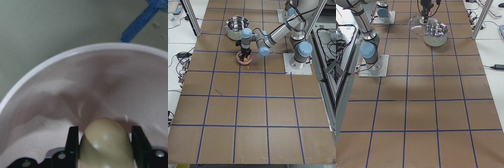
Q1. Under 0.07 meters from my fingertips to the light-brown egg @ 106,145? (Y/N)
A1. Y

